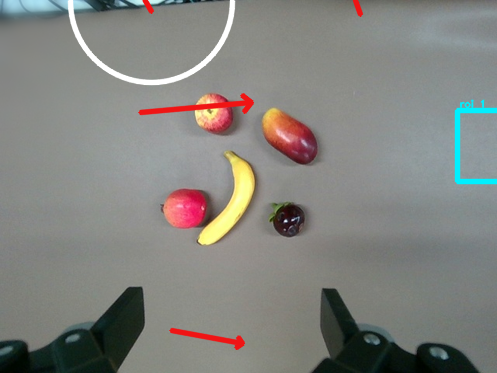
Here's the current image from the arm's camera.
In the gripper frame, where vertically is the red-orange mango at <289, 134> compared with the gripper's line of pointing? Up by 126 mm.
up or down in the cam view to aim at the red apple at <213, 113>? Up.
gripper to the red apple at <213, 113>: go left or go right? Left.
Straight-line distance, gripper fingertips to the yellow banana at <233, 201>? Roughly 404 mm.
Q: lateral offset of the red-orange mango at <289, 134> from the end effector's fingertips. Right by 77 mm.
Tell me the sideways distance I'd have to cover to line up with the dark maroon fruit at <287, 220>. Right by 75 mm.
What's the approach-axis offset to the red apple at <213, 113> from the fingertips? Roughly 388 mm.
